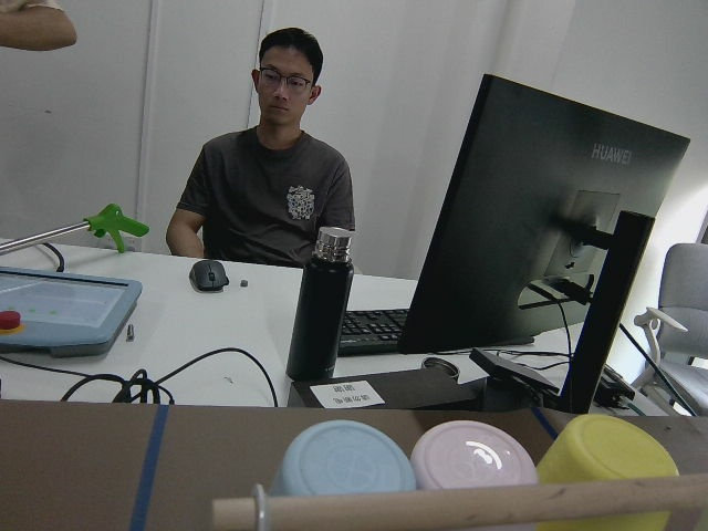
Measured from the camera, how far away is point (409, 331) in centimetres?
58.2

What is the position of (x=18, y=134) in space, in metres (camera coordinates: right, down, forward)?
(-1.342, -0.516, 2.029)

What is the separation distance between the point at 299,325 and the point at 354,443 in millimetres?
507

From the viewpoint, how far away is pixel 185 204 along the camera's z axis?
1.50 meters

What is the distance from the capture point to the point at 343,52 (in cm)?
222.1

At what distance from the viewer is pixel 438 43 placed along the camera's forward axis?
2304 millimetres

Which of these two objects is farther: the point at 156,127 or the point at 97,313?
the point at 156,127

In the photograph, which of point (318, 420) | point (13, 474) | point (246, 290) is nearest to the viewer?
point (13, 474)

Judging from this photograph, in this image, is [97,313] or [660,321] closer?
[97,313]

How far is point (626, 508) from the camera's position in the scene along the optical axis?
0.21 m

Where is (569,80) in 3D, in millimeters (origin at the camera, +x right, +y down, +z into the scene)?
(742, -638, 1774)

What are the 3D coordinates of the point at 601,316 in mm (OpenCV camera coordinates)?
(320, 69, 666)

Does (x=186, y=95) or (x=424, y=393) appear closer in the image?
(x=424, y=393)

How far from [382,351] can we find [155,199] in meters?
1.71

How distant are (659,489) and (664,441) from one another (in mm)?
444

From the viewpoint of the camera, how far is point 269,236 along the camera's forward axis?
148.0 cm

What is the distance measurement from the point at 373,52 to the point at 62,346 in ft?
6.39

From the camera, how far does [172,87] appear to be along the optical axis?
210.8 cm

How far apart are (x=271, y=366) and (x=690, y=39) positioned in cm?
196.4

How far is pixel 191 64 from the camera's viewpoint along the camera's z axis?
2098 mm

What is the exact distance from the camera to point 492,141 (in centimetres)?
51.7

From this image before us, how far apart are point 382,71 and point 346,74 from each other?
163 millimetres

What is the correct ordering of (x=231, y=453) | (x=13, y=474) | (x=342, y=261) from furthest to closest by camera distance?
(x=342, y=261), (x=231, y=453), (x=13, y=474)
